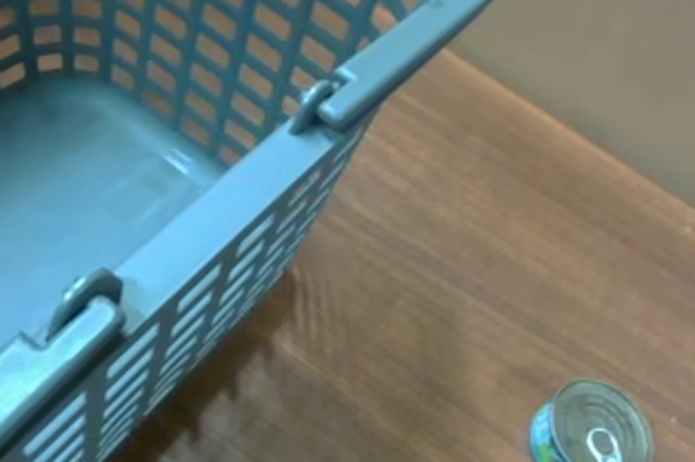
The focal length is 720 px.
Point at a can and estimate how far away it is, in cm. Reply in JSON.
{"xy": [591, 438], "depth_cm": 47.6}
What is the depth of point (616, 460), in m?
0.472
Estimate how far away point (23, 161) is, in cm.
47.8
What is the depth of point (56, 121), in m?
0.500
